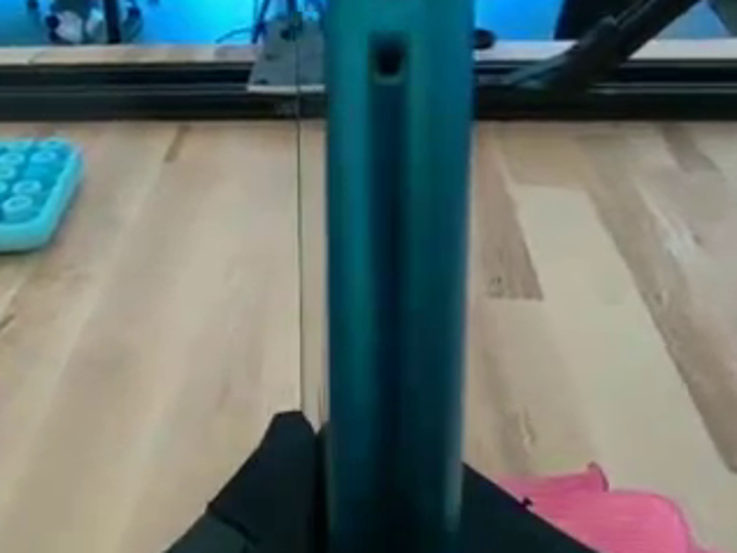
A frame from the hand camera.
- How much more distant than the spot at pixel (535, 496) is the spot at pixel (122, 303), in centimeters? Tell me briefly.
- The gap is 10.8 cm.
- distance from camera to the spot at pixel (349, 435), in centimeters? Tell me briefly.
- The spot at pixel (349, 435) sits about 6.3 cm away.
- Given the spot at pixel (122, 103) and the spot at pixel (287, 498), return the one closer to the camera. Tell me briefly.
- Pretty sure it's the spot at pixel (287, 498).
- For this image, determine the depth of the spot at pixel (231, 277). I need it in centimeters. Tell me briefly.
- Depth: 38.6 cm.
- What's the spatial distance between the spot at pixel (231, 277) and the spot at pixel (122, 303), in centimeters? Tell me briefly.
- 5.7 cm or so.
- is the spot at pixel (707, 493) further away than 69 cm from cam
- nope
